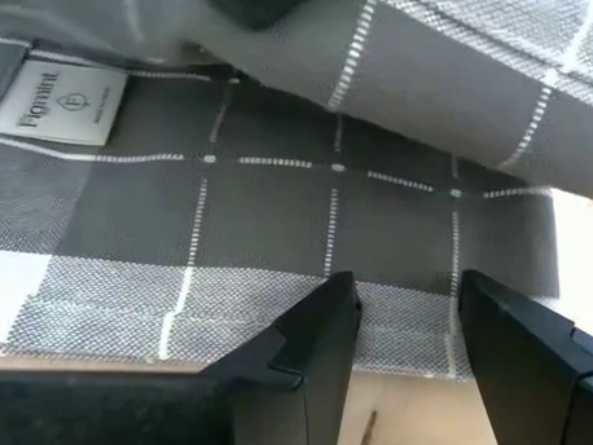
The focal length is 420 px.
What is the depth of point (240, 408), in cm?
3.8
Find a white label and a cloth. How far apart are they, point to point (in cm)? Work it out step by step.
White label: pixel (60, 104), depth ≈ 12.0 cm
Cloth: pixel (135, 247), depth ≈ 10.9 cm
Difference across the image ≈ 4.9 cm
Depth difference = 12.0 − 10.9 = 1.1 cm
Straight-line distance = √(difference across the image² + depth difference²) = √(4.9² + 1.1²) = 5.0 cm
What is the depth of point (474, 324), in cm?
9.1
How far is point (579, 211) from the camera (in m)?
0.128
